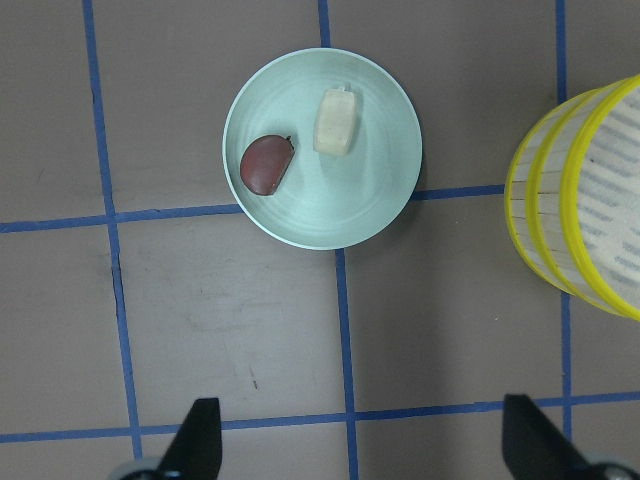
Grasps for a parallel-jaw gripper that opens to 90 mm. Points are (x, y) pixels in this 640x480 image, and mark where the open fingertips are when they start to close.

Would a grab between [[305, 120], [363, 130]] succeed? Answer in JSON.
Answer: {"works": true}

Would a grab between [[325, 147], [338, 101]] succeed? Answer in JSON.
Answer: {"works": false, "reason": "too_narrow"}

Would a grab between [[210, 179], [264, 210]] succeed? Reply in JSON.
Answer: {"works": false, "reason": "slips"}

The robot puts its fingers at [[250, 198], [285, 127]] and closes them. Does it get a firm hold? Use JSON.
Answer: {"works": true}

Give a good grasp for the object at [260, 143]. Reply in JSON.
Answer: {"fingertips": [[238, 148], [294, 177]]}

